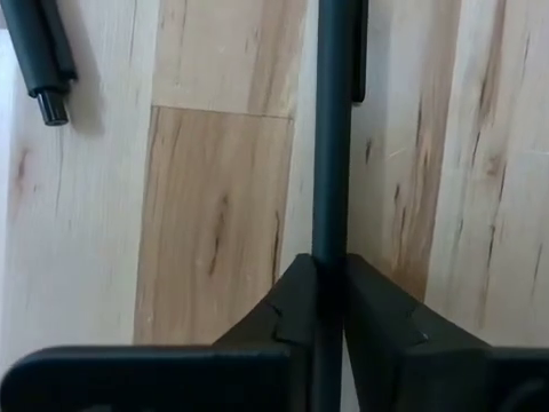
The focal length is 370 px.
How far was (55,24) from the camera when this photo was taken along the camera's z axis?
11.1cm

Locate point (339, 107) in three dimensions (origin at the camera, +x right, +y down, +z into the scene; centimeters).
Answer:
(1.7, -2.6, 9.5)

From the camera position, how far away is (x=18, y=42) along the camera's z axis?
4.25 inches

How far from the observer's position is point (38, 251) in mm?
118

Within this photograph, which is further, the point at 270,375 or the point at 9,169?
the point at 9,169

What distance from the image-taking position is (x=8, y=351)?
0.121m

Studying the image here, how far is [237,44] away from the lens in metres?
0.106

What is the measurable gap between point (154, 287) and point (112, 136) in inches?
1.83

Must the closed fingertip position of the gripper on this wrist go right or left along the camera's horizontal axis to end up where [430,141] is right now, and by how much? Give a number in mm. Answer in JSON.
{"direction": "right", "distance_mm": 26}

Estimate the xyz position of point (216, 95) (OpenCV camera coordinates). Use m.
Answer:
(-0.016, -0.032, 0.108)

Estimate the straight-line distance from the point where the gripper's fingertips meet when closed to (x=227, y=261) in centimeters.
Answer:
3.2

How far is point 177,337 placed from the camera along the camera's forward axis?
0.114 m

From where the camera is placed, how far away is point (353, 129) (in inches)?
4.07

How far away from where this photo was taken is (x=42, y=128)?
115 mm

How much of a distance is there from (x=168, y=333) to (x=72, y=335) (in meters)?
0.031

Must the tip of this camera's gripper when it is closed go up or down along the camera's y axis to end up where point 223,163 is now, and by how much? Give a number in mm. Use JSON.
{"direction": "up", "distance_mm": 32}

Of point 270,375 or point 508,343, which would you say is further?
point 508,343

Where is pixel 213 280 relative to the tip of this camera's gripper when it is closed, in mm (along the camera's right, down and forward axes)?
(-36, 2, 3)

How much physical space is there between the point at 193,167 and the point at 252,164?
0.017 m

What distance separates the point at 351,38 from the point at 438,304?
7.8cm

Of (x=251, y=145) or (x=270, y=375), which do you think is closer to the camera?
(x=270, y=375)

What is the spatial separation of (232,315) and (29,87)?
0.087 m

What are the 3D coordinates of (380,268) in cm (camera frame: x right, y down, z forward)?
(3.1, 1.8, 10.5)

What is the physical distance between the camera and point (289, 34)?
0.104 meters

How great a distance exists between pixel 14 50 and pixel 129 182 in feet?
0.170
